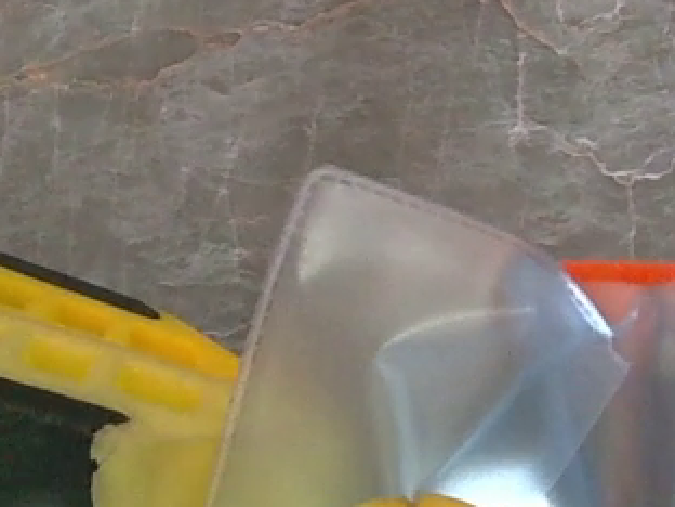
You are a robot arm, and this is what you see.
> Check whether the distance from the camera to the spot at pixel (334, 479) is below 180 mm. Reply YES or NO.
YES.
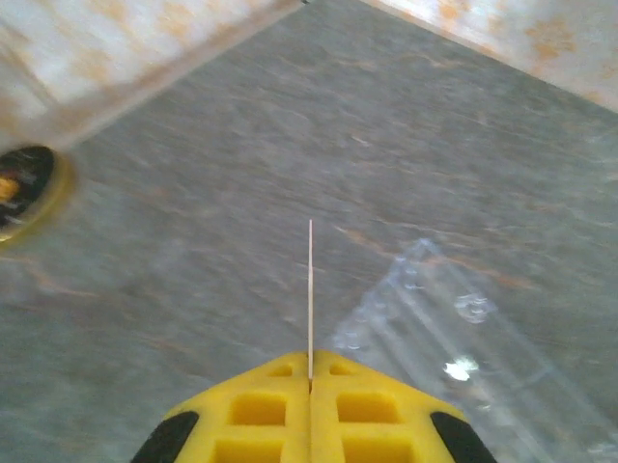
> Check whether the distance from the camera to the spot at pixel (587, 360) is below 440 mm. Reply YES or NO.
YES.
